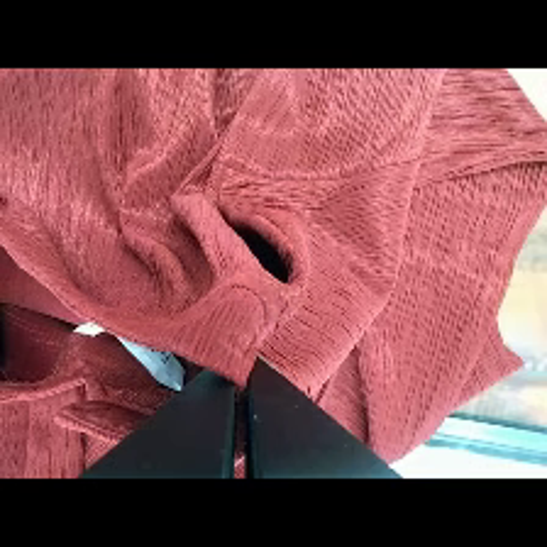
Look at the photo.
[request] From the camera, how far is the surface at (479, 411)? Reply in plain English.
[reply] Measured from the camera, the surface at (479, 411) is 14.4 inches away.
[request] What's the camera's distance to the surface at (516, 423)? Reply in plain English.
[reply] Looking through the camera, the surface at (516, 423) is about 14.3 inches away.
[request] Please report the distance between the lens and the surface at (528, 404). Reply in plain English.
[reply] Along the camera's viewing axis, the surface at (528, 404) is 14.1 inches out.
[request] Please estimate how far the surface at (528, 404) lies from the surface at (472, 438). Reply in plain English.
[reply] Measured in 3D, the distance from the surface at (528, 404) to the surface at (472, 438) is 1.6 inches.
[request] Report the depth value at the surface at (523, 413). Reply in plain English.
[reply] The surface at (523, 413) sits 14.2 inches from the camera.
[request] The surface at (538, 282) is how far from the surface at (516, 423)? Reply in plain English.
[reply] The real-world distance between the surface at (516, 423) and the surface at (538, 282) is approximately 3.8 inches.
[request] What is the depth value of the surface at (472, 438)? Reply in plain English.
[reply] The distance from the camera to the surface at (472, 438) comes out to 14.6 inches.
